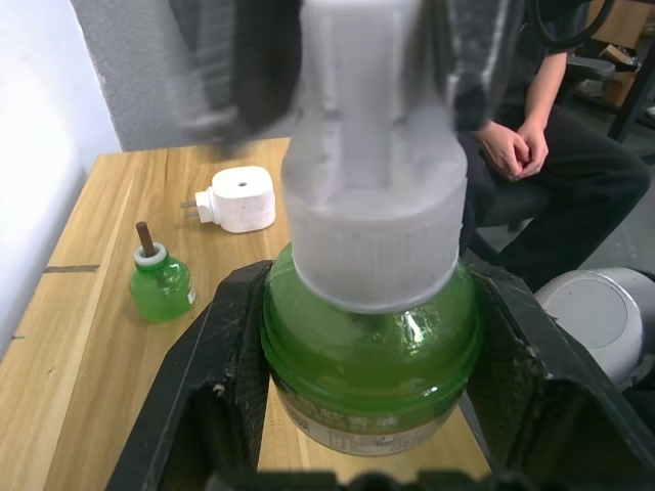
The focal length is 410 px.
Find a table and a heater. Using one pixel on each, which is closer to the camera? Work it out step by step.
Table: at (93, 316), depth ≈ 30.3 cm
Heater: at (238, 199), depth ≈ 36.3 cm
Compare the depths: 30.3 < 36.3
Answer: table
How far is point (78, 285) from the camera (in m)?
0.331
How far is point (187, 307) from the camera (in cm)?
30.5
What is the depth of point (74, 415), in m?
0.240
